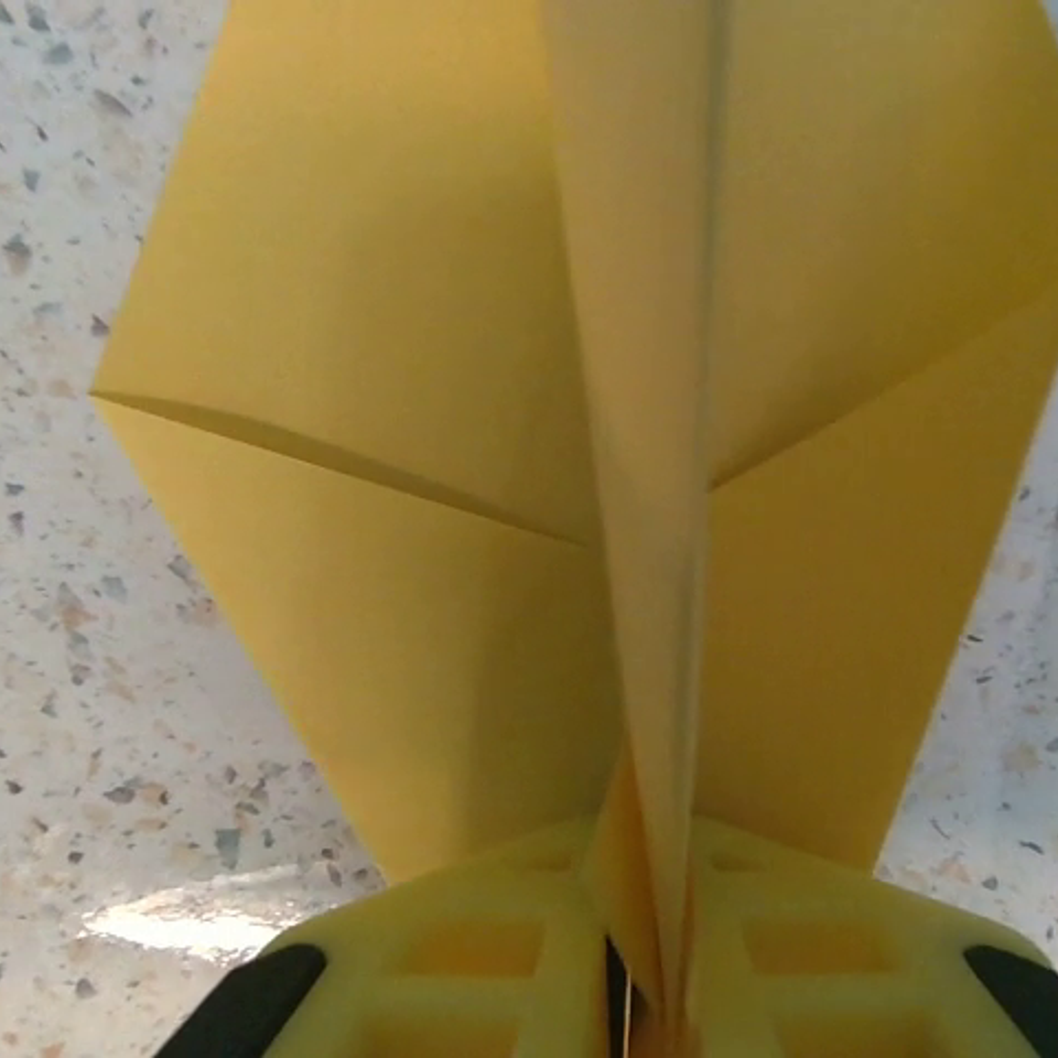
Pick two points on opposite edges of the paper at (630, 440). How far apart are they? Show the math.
Real size ≈ 9.0 cm
Edges: (141, 261), (981, 569)
Apparent size = sqrt((981 - 141)^2 + (569 - 261)^2) = 895 px
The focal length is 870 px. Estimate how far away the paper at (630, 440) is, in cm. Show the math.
Distance from the camera = focal length * real size / apparent size = 870 * 9.0 / 895 = 8.7 cm
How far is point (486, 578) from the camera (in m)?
0.085
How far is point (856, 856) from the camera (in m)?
0.095
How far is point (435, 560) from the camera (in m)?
0.085
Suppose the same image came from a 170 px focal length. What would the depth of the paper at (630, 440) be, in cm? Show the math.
Distance from the camera = focal length * real size / apparent size = 170 * 9.0 / 895 = 1.7 cm
